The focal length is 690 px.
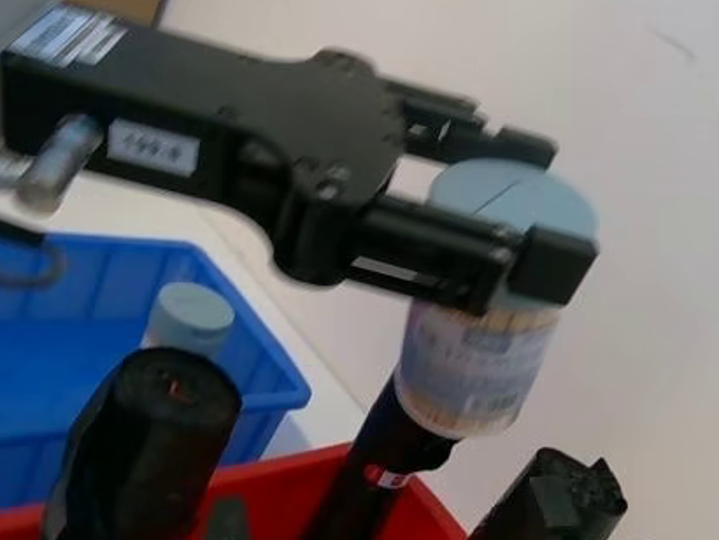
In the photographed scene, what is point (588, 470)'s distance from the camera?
1.058 feet

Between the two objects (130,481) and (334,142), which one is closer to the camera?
(334,142)

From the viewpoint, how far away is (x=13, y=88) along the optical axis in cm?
16.1

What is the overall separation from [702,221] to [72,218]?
0.50 m

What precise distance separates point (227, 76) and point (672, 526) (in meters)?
0.36

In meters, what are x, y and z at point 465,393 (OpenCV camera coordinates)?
(0.034, 0.040, 0.222)

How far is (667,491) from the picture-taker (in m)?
0.40

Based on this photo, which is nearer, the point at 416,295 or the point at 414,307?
the point at 416,295

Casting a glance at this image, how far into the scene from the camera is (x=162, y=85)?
16.8cm

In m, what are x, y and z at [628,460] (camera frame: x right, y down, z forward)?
(0.163, 0.116, 0.413)

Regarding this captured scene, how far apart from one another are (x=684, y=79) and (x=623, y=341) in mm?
159

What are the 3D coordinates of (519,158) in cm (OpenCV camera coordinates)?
(5.1, -3.6, 22.1)

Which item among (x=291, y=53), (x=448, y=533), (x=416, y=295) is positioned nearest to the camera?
(x=416, y=295)

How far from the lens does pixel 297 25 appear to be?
640mm

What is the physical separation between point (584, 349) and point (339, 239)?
323 millimetres

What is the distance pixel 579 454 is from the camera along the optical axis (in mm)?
436

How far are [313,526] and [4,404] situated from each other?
0.19 metres

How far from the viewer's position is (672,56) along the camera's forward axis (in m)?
0.41

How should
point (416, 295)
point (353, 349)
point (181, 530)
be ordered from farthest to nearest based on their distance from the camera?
1. point (353, 349)
2. point (181, 530)
3. point (416, 295)

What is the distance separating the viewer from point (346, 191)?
0.15 m

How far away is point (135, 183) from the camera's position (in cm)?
17.5

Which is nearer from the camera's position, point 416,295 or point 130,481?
point 416,295

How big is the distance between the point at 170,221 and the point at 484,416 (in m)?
0.53
